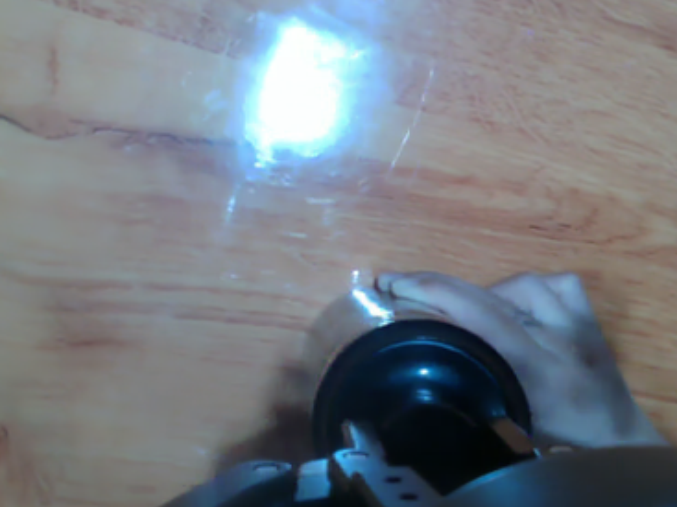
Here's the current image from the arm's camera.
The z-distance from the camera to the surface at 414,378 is 250 millimetres.
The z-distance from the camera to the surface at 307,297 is 362 millimetres.
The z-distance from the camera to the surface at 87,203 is 355 millimetres.
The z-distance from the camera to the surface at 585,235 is 367 millimetres.
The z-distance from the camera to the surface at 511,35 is 361 millimetres.
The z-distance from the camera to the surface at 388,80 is 359 millimetres.
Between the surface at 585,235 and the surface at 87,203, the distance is 215 millimetres.
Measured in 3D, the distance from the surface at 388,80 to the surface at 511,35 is 56 millimetres.
